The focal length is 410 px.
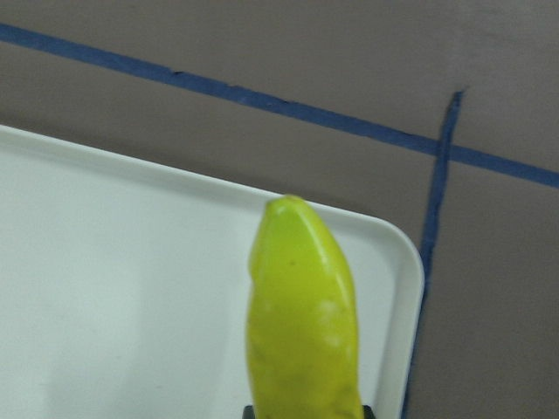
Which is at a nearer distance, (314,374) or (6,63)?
(314,374)

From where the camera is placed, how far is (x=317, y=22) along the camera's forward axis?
0.795ft

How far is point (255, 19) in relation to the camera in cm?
23.8

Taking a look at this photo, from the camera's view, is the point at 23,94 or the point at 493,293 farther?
the point at 493,293

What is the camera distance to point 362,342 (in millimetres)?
236

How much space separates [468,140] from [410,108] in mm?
41

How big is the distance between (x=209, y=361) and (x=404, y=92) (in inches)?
7.67

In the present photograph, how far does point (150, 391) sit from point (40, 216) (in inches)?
4.43

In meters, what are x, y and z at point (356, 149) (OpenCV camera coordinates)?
(0.046, -0.037, 0.242)

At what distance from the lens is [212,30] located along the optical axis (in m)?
0.235

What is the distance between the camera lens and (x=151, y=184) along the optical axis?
22.6cm

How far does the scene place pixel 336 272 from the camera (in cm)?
15.4

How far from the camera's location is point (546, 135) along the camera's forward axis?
25.6cm

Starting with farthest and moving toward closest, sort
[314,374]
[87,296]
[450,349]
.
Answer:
[450,349] > [87,296] > [314,374]

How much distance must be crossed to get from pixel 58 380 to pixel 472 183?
10.34 inches

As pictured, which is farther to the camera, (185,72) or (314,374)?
(185,72)

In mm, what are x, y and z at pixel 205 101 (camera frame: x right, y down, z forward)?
(-43, -63, 234)

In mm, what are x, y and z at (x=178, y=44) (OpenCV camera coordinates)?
(-58, -96, 233)

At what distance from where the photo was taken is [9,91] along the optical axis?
222mm

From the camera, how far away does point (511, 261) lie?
0.251 meters

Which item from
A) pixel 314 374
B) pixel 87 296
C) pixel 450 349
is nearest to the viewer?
pixel 314 374

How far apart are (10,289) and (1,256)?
0.019 metres

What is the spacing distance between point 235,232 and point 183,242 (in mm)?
29
